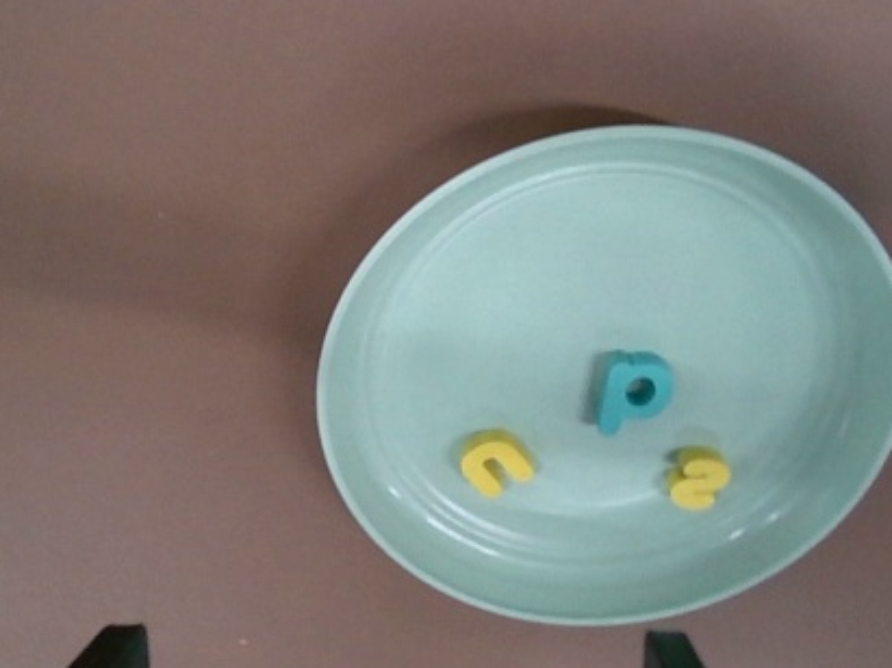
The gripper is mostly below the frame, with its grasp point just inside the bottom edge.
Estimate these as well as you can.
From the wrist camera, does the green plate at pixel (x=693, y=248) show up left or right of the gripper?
right
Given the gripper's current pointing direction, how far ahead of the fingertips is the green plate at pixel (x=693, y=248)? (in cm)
12.1 centimetres
